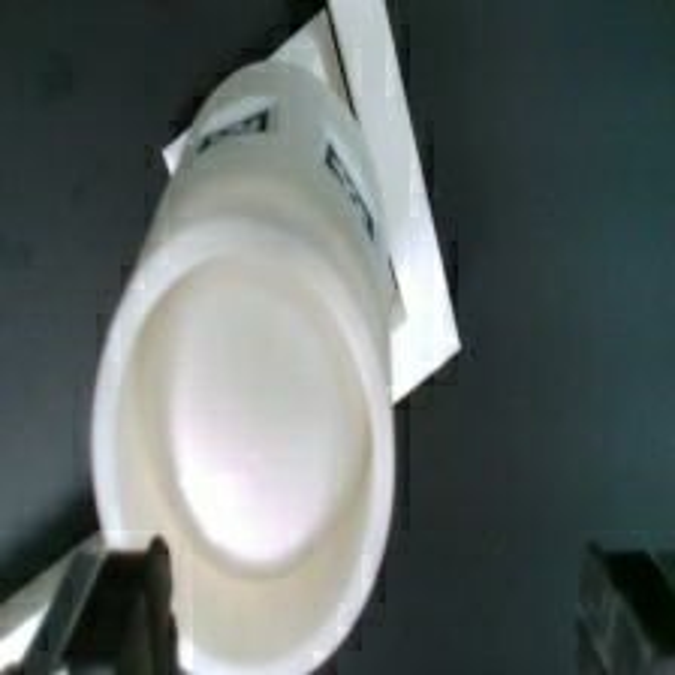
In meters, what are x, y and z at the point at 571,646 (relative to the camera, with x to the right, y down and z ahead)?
(0.148, 0.114, 0.308)

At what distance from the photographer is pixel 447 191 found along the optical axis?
25.4 cm

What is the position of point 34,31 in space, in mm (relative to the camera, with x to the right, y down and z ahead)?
(-146, -81, 227)

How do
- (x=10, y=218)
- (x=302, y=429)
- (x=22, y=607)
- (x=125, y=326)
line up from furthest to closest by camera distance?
1. (x=22, y=607)
2. (x=10, y=218)
3. (x=302, y=429)
4. (x=125, y=326)

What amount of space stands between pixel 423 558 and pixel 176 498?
203mm

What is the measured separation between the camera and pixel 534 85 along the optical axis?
248 millimetres

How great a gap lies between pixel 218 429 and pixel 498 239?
0.624ft

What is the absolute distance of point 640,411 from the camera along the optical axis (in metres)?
0.283

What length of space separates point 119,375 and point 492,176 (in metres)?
0.208

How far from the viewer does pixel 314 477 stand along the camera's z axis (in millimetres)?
117

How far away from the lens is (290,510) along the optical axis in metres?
0.119

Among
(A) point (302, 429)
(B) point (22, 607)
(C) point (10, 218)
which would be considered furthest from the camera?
(B) point (22, 607)

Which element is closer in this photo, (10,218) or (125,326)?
(125,326)

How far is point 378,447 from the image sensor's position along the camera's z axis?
105 mm

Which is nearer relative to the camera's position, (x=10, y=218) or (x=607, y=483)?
(x=10, y=218)

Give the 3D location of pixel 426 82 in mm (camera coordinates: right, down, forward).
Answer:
(43, -72, 244)

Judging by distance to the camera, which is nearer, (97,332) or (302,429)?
(302,429)

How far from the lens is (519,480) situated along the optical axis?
0.937ft

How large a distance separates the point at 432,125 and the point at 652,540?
0.676 ft

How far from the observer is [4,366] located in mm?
254

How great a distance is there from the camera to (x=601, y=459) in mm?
287

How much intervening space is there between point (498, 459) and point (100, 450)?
0.767ft

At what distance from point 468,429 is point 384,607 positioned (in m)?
0.082
